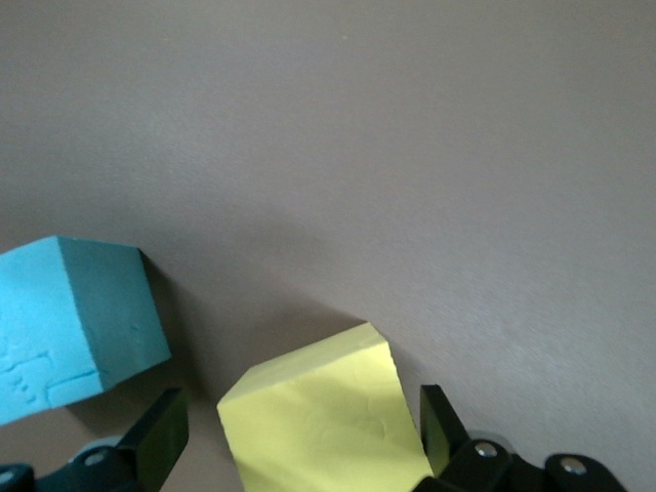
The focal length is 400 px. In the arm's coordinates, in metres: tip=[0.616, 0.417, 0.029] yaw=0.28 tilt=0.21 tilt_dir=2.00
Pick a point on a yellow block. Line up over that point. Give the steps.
Yellow block: at (318, 420)
Spot straight below the gripper: (304, 391)
Error right in the picture ~ 0.007 m
Error up in the picture ~ -0.003 m
Picture right, in the arm's axes = (cos(yaw), sin(yaw)) = (cos(0.28), sin(0.28)) = (0.961, 0.276)
Picture up, in the arm's axes = (-sin(yaw), cos(yaw)) = (-0.276, 0.961)
Move = error right * picture right + error up * picture up = 0.007 * (0.961, 0.276) + (-0.003) * (-0.276, 0.961) = (0.008, -0.001) m
Target = tip + move = (0.616, 0.417) + (0.008, -0.001) = (0.624, 0.416) m
Distance to move = sqrt(0.008**2 + (-0.001)**2) = 0.008 m
Lined up before moving (within 0.02 m)? 0.008 < 0.02, so yes
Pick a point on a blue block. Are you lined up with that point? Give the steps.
Blue block: at (80, 328)
Spot straight below the gripper: (304, 391)
Error right in the picture ~ -0.077 m
Error up in the picture ~ 0.029 m
Picture right, in the arm's axes = (cos(yaw), sin(yaw)) = (cos(0.28), sin(0.28)) = (0.961, 0.276)
Picture up, in the arm's axes = (-sin(yaw), cos(yaw)) = (-0.276, 0.961)
Move = error right * picture right + error up * picture up = -0.077 * (0.961, 0.276) + 0.029 * (-0.276, 0.961) = (-0.082, 0.007) m
Target = tip + move = (0.616, 0.417) + (-0.082, 0.007) = (0.534, 0.424) m
Distance to move = sqrt((-0.082)**2 + 0.007**2) = 0.082 m
Lined up (within 0.02 m)? 0.082 >= 0.02, so no
